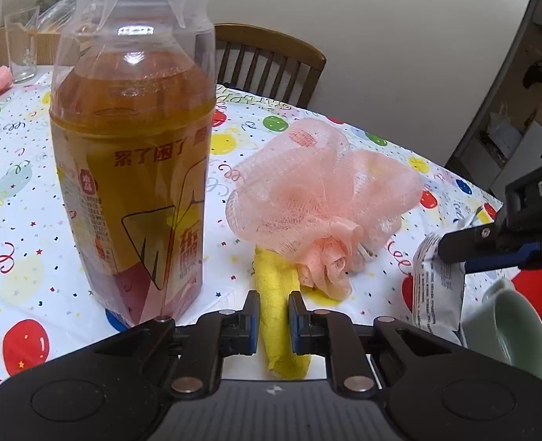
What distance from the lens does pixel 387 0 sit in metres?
0.753

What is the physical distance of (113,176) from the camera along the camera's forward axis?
3.24 inches

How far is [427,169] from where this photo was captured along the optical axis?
0.435 meters

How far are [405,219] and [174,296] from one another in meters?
0.273

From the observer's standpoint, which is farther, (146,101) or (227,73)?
(227,73)

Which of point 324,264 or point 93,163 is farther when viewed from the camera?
point 324,264

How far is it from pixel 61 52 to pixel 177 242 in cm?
8.9

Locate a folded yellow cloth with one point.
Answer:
(278,304)

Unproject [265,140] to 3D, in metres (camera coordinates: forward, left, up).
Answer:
(0.351, 0.006, 0.097)

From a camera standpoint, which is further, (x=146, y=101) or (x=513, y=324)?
(x=513, y=324)

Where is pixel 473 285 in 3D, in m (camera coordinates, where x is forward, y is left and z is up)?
(0.272, -0.231, -0.072)

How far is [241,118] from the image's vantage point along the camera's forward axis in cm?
37.6

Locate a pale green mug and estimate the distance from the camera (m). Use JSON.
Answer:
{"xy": [512, 331], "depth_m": 0.173}

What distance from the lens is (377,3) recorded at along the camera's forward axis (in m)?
0.769

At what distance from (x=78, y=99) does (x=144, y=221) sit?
0.049 metres

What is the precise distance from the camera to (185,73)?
3.17 inches

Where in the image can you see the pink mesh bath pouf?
(323, 198)

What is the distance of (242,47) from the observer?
92.7 centimetres

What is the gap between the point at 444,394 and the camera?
0.048 m

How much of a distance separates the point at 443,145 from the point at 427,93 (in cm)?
26.7
